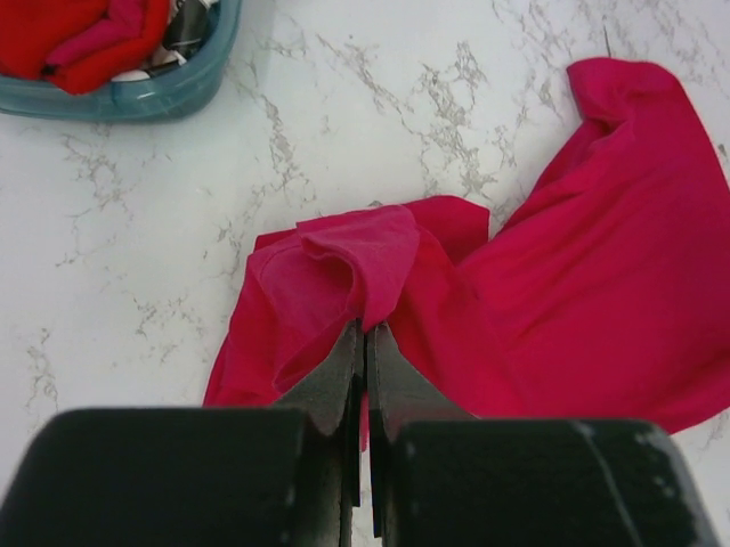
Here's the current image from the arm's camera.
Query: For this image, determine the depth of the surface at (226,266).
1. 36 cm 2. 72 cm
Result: 1
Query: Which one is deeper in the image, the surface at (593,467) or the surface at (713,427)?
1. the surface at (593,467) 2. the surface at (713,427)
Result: 2
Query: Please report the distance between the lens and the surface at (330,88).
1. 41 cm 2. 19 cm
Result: 1
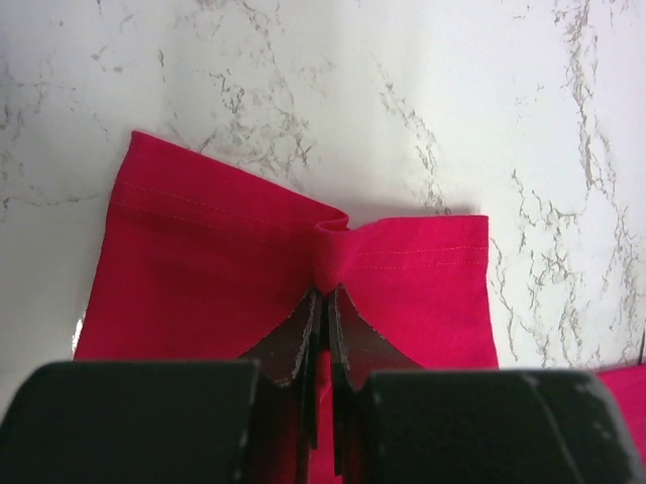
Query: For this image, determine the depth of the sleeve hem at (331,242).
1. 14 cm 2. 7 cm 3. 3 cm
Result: 1
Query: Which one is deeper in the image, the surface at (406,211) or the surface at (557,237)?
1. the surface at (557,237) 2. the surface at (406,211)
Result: 1
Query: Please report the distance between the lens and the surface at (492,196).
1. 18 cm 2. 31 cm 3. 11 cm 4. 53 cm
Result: 1
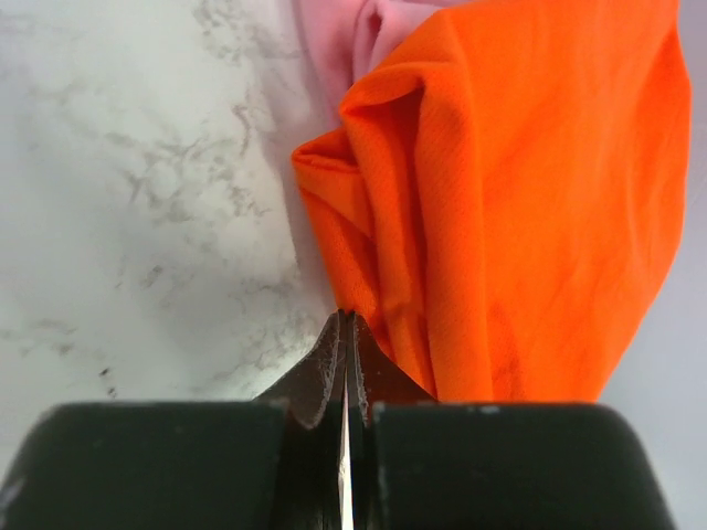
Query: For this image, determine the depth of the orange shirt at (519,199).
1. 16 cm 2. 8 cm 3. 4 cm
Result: 1
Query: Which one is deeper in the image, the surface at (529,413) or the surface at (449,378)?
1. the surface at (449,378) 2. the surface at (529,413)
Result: 1
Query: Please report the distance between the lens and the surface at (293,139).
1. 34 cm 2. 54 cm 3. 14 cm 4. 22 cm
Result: 3
